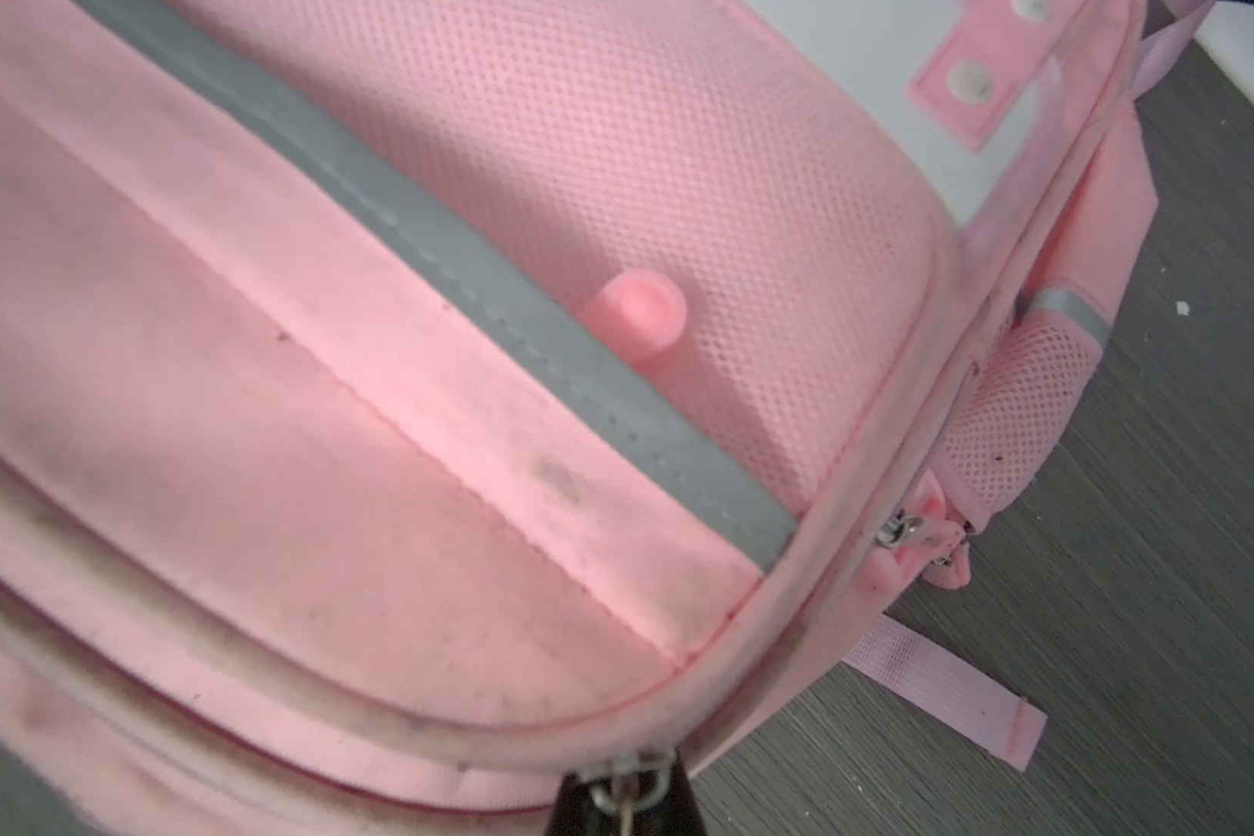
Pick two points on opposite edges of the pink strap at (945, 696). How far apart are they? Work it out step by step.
True size ~ 2.6 cm
Edges: (933, 716), (966, 662)
Size in pixels = sqrt((966 - 933)**2 + (716 - 662)**2) = 63 px
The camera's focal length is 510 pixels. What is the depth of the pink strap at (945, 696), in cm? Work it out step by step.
Distance from the camera = focal length * true size / size in pixels = 510 * 2.6 / 63 = 21.0 cm
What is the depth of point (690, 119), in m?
0.086
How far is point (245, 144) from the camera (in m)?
0.077
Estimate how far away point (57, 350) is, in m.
0.071
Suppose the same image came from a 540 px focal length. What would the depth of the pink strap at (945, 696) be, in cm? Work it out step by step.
Distance from the camera = focal length * true size / size in pixels = 540 * 2.6 / 63 = 22.3 cm
